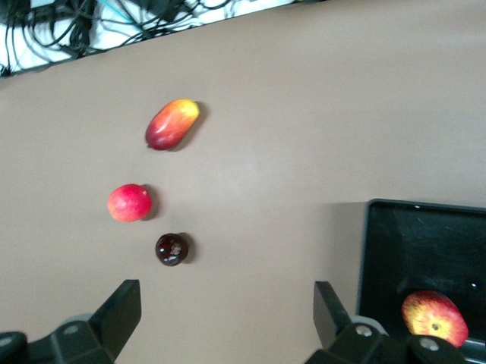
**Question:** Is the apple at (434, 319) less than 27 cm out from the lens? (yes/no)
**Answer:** No.

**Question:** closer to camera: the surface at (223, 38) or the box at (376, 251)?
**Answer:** The box at (376, 251).

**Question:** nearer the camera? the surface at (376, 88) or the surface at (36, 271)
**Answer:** The surface at (376, 88).

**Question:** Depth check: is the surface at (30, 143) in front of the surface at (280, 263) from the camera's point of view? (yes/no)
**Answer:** No.

